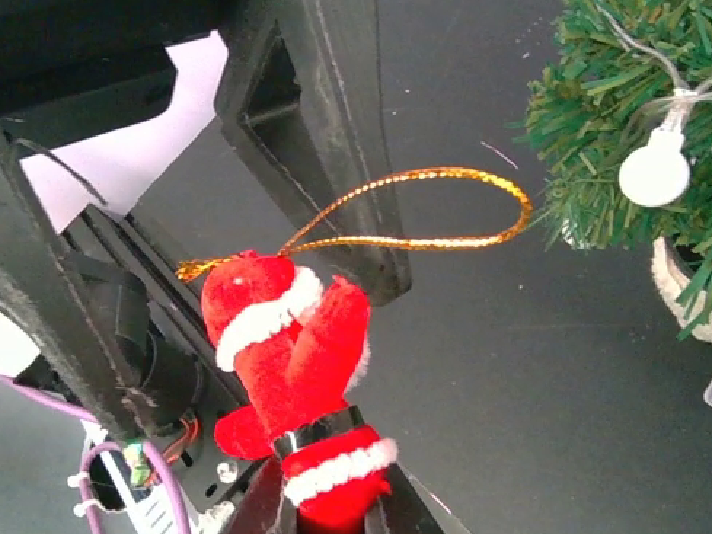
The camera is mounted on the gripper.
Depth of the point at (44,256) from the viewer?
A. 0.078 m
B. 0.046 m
A

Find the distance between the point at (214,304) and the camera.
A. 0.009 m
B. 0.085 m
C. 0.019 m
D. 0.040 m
B

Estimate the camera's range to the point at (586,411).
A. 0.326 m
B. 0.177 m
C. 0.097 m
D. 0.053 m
A

